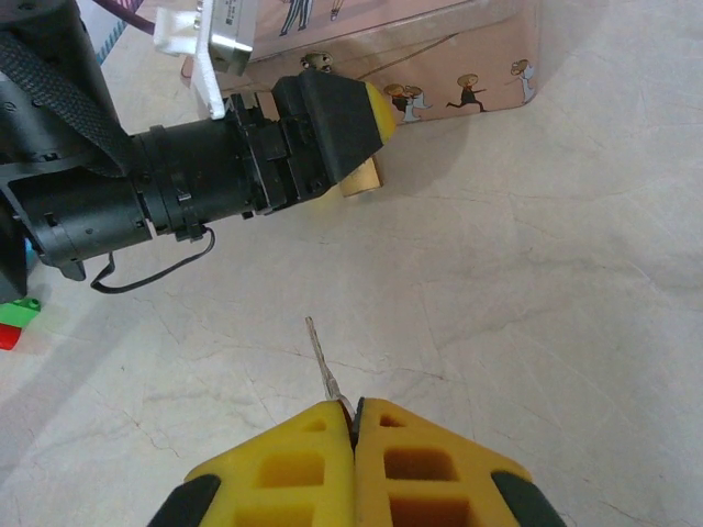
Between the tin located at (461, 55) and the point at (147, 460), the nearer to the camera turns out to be the tin located at (461, 55).
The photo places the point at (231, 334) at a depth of 318 mm.
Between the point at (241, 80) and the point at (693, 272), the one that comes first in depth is the point at (693, 272).
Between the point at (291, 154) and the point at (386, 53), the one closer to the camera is the point at (291, 154).
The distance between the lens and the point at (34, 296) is 462 mm.
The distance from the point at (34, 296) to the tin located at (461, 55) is 483 mm.
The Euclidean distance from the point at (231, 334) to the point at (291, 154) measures 159 mm.
